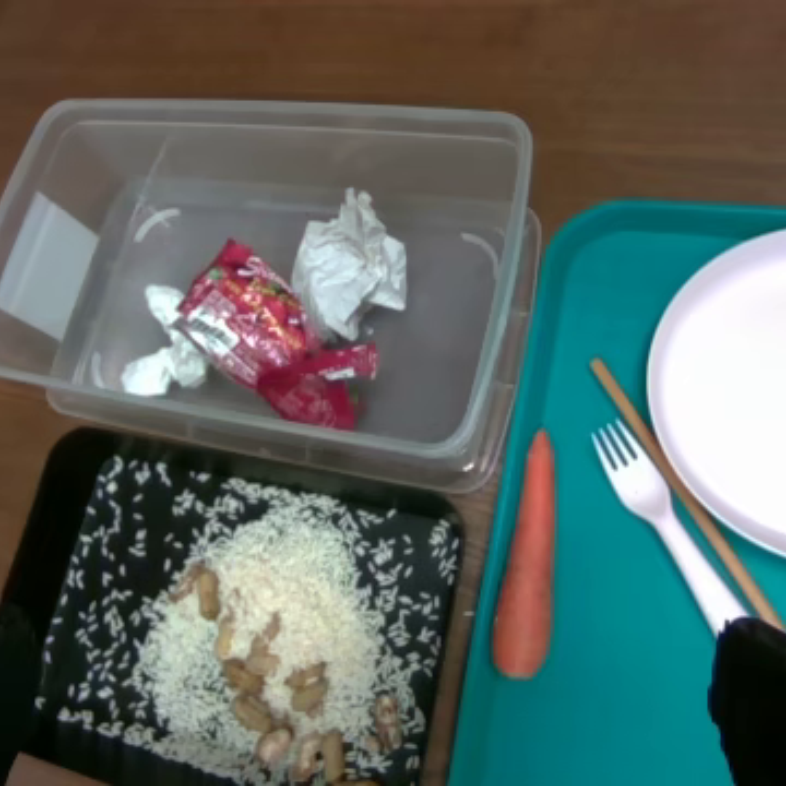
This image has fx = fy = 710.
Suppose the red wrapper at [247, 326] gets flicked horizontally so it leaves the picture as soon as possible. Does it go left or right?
left
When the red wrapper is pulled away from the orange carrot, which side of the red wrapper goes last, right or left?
right
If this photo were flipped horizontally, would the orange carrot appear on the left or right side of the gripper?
left
